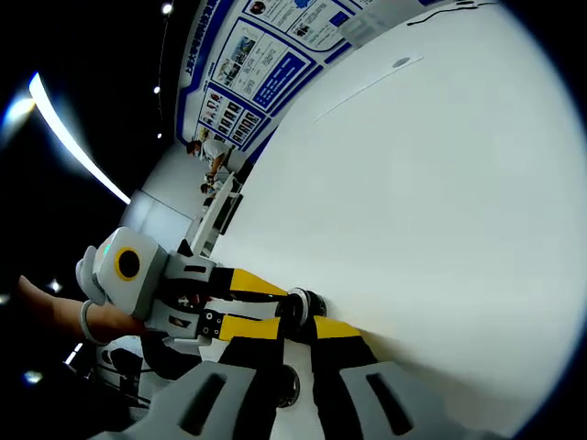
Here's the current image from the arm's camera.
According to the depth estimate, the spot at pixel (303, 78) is 180.5 cm from the camera.
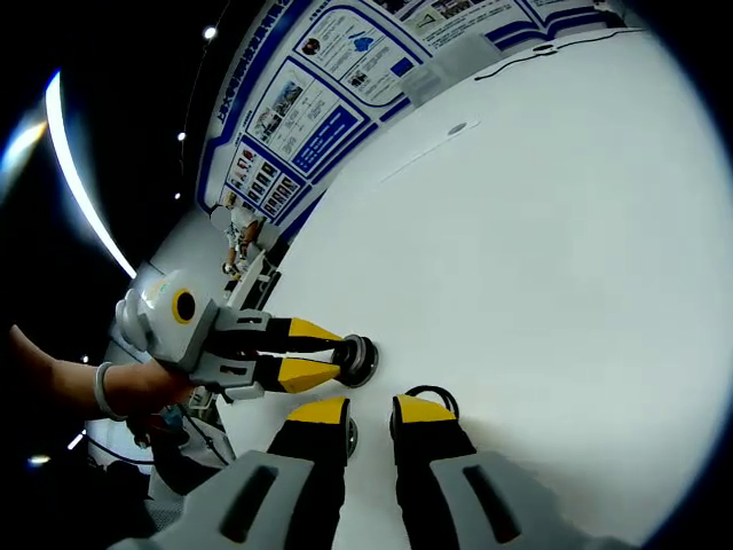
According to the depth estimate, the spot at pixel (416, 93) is 75.9 cm from the camera.
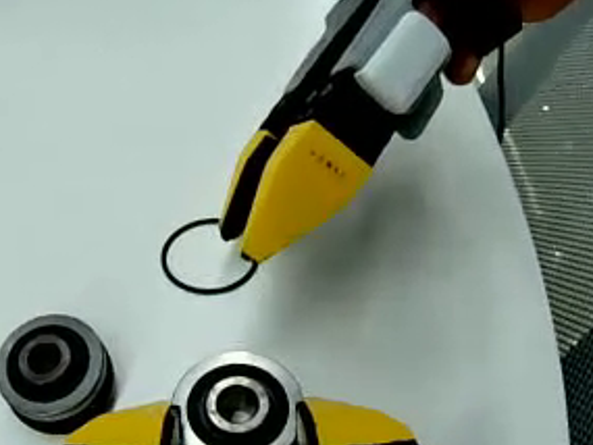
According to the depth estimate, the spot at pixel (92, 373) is 12.8 cm from the camera.
